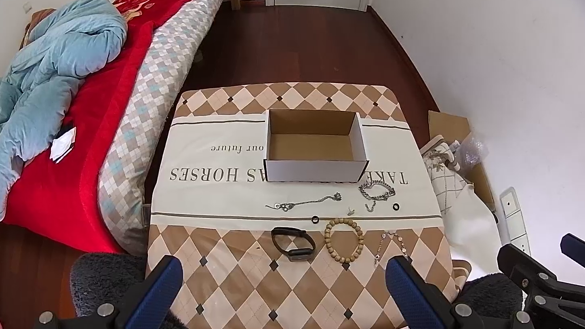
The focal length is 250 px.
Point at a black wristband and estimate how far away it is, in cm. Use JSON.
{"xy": [301, 254], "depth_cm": 37.0}
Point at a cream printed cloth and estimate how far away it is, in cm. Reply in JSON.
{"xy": [241, 294], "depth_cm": 36.6}
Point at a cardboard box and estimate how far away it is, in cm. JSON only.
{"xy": [311, 146], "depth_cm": 50.1}
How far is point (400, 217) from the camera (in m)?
0.429
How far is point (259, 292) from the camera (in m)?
0.367
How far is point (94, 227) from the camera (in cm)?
43.4
